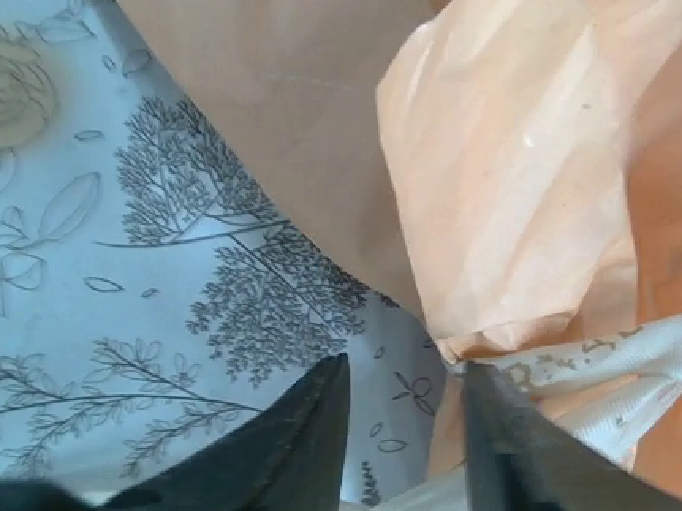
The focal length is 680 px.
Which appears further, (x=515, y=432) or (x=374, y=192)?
(x=374, y=192)

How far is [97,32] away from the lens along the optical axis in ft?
0.586

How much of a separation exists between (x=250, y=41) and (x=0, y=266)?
8.1cm

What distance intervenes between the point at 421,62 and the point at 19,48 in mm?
112

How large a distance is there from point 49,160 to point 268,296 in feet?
0.212

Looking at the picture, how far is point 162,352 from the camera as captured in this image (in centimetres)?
18.6

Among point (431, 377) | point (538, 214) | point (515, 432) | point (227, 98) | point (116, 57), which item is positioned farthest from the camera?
point (431, 377)

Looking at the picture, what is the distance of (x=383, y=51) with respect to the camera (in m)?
0.141

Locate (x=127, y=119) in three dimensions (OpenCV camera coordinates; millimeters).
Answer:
(-53, -34, 182)

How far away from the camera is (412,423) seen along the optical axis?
0.217m

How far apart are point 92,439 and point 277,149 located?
9.0cm

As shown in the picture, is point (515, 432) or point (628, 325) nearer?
point (515, 432)

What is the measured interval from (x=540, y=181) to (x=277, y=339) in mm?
96

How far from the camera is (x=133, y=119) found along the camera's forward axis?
0.598 feet

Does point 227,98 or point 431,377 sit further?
point 431,377

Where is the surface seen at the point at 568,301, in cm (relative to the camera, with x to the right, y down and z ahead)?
(5.3, 1.1, 15.4)

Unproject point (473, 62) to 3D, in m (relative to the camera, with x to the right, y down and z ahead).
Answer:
(0.022, -0.031, 0.111)

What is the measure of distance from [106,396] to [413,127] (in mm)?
116

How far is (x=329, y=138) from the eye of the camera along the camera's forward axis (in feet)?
0.502

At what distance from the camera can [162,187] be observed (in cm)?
18.5

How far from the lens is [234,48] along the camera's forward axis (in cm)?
15.3

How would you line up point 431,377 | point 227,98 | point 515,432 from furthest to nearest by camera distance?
point 431,377 > point 227,98 > point 515,432

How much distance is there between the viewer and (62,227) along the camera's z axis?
0.580ft
